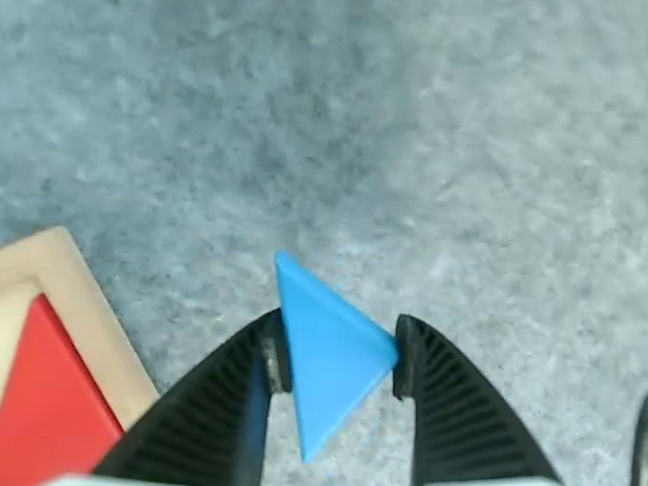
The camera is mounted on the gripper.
[INFO] camera range to the spot at 354,144: 151 millimeters
[INFO] the light blue triangle at 328,359 depth estimate: 113 millimeters
[INFO] depth of the spot at 149,330: 157 millimeters
[INFO] how much farther the spot at 520,291 is than the spot at 0,91: 23 millimeters
[INFO] distance camera to the spot at 134,414: 154 millimeters
[INFO] the spot at 400,457 camera depth: 171 millimeters
[INFO] depth to the spot at 515,171: 157 millimeters
